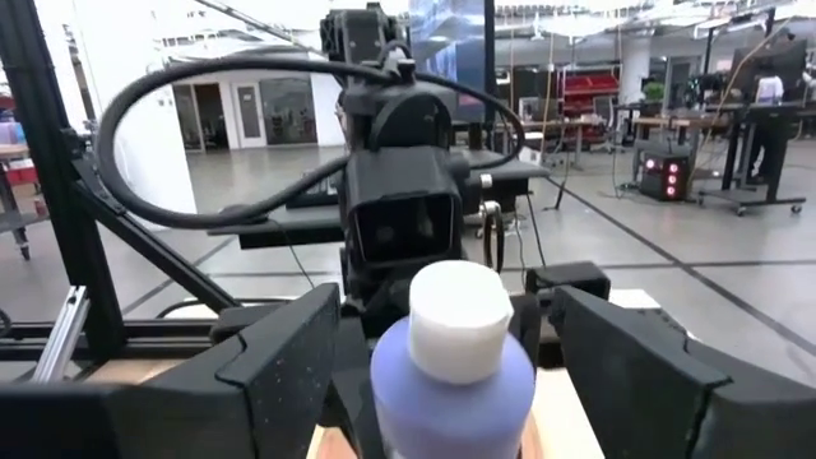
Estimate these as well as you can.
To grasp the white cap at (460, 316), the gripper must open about 2.5 centimetres.
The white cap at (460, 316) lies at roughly 10.2 centimetres from the camera.
